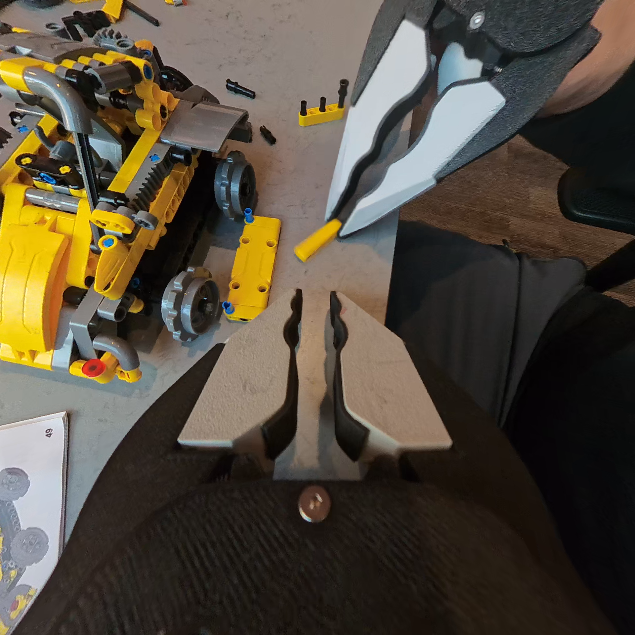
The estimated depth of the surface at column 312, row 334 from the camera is 6.4 in.
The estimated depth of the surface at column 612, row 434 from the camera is 6.7 in.
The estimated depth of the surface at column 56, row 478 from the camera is 5.0 in.
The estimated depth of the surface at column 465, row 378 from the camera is 10.1 in.
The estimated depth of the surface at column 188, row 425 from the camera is 2.7 in.
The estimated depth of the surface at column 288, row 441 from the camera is 3.0 in.
